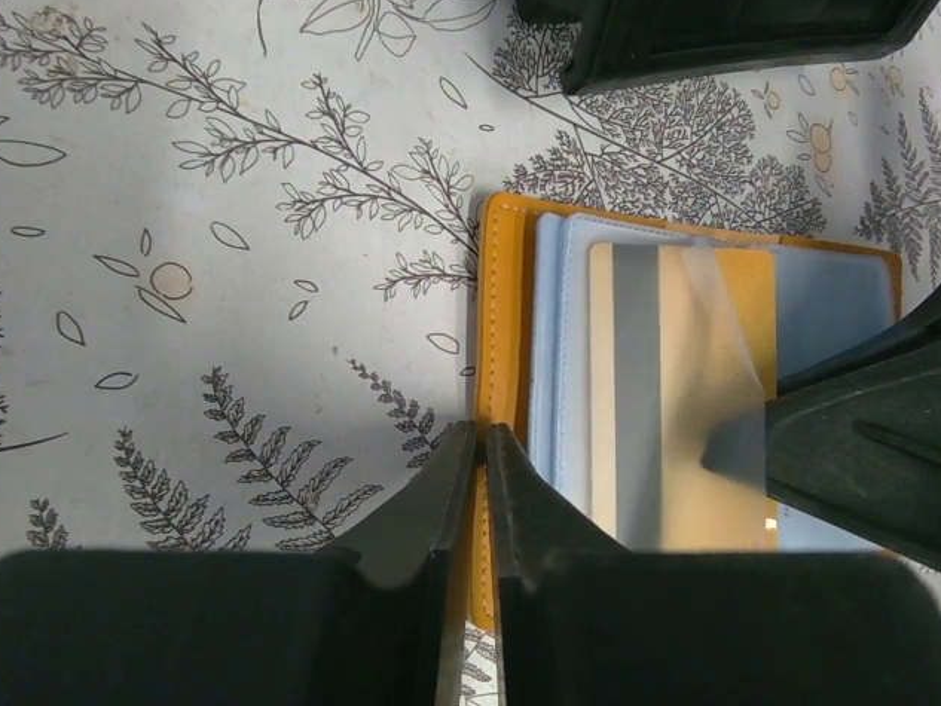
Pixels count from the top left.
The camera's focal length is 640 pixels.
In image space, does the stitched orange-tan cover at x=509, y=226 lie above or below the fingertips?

above

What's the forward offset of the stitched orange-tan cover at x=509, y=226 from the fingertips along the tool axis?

~4.1 centimeters

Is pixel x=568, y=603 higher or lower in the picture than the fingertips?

lower

